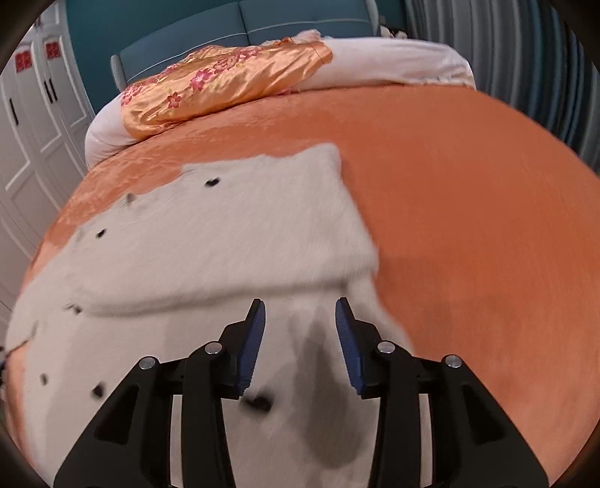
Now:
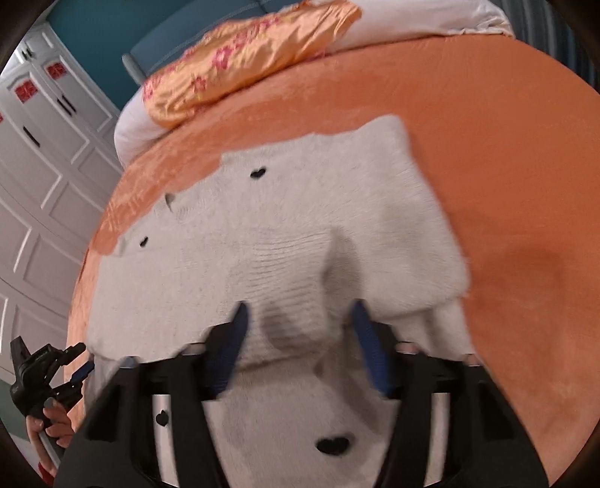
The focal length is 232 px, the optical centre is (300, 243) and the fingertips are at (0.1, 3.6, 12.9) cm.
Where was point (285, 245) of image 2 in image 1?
[226, 232]
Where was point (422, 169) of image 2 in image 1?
[348, 186]
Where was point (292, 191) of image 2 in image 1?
[238, 197]
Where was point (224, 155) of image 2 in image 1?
[184, 167]
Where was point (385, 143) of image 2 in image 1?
[319, 165]
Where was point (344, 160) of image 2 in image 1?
[284, 176]
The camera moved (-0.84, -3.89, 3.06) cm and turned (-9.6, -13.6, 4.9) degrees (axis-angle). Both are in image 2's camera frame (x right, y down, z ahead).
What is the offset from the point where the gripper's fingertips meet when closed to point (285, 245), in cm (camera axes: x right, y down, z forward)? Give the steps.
In image 1: (226, 232)
Lens distortion: small
With the camera's turn undone = (226, 232) rotated by (9.6, 13.6, -4.9) degrees = (280, 198)
Shift in y = 198 − 245 = -47 px
Pixels from centre = 198 − 243 = -45 px
Depth = (focal length × move down − pixels from centre × move ahead) ÷ shift = (232 × (-3.89) − (-45) × 3.06) ÷ (-47) = (-902.48 − (-137.7)) ÷ (-47) = -764.78 ÷ (-47) = 16.3 cm
Right of the camera = (x − centre x) × depth ÷ focal length = (285 − 300) × 16.3 ÷ 232 = -1.1 cm
Down from the camera = (y − centre y) × depth ÷ focal length = (245 − 243) × 16.3 ÷ 232 = 0.1 cm
From the fingertips = (right, down, depth) − fingertips = (-1.1, 0.1, 16.3) − (0.1, 3.6, 12.9) = (-1.2, -3.5, 3.4) cm
Between the fingers? no
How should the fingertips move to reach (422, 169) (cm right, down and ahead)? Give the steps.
In image 1: (348, 186)
Lens distortion: too large to triangulate
Depth by eye ≈ 17.9 cm
Right of the camera ≈ 11.0 cm
Down from the camera ≈ -6.6 cm
From the fingertips = (right, down, depth) − fingertips = (11.0, -6.6, 17.9) − (0.1, 3.6, 12.9) = (10.9, -10.2, 5.0) cm
Between the fingers? no
